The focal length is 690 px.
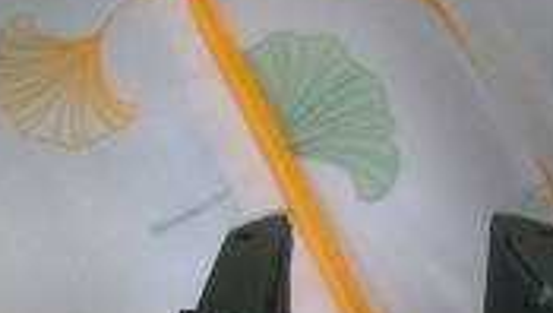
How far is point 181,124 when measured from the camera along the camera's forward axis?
0.167 metres

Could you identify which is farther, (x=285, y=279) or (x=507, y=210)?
(x=507, y=210)

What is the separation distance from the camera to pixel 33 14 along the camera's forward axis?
200 millimetres

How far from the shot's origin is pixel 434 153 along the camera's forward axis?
0.147 m

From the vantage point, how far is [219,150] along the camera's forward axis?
0.160 metres

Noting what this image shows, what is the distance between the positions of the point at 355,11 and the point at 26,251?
9.6 cm

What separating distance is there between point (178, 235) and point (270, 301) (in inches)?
2.90

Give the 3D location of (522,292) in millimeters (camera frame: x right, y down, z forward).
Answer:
(30, 16, 79)

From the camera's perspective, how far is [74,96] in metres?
0.180

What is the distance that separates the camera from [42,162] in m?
0.171

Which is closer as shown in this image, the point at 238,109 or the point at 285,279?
the point at 285,279

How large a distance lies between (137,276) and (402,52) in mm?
80

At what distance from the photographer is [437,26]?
0.165 m

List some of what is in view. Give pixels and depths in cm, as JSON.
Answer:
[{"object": "zipper", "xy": [327, 245], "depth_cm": 14.1}]

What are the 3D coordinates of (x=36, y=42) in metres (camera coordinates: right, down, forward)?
(-0.064, -0.030, 0.194)

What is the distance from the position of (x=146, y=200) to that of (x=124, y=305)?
25 millimetres

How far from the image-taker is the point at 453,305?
127 millimetres

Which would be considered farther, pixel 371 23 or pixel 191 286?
pixel 371 23
